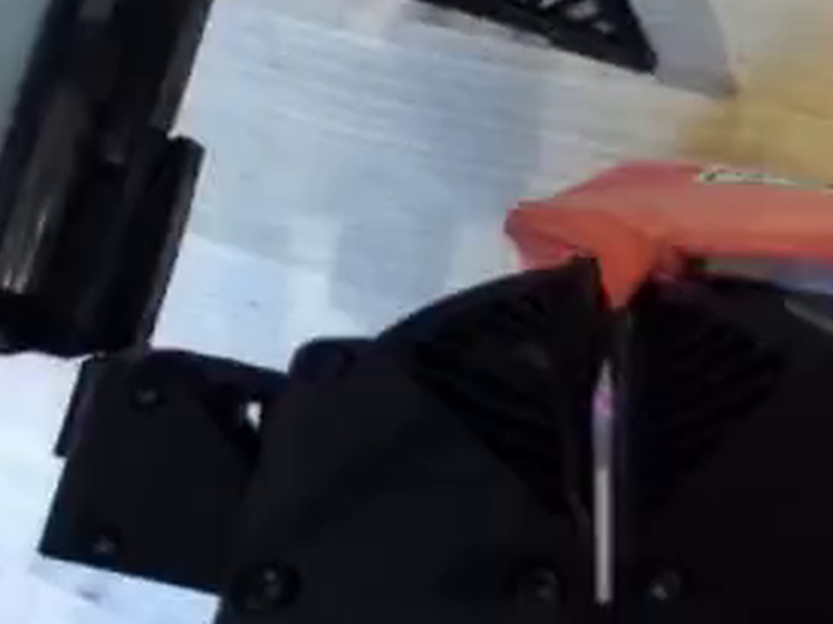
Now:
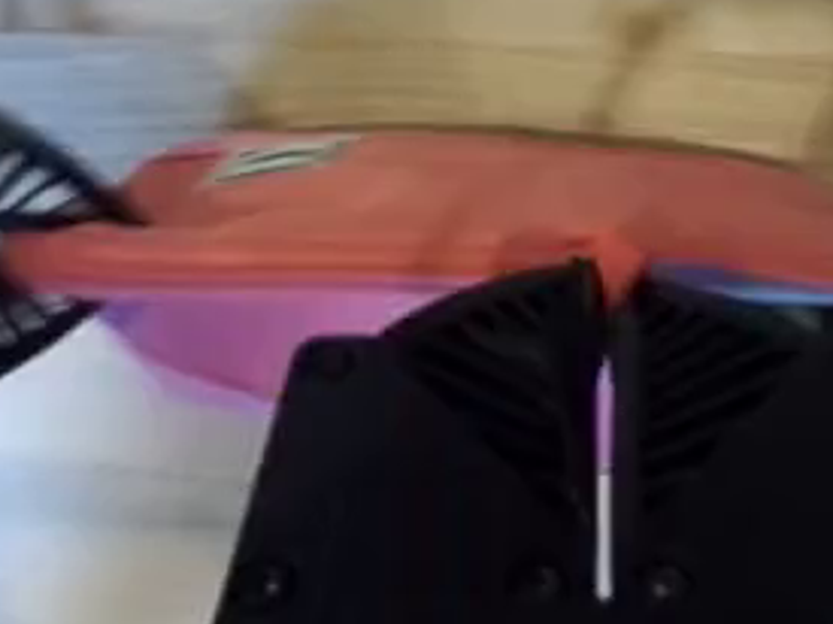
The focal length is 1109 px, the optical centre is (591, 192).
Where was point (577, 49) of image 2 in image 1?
out of view
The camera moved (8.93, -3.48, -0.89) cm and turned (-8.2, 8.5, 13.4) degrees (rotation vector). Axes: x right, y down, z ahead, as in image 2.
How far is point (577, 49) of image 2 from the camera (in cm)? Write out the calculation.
Match in image 1: out of view, so can't triangulate
Depth ≈ 31.6 cm
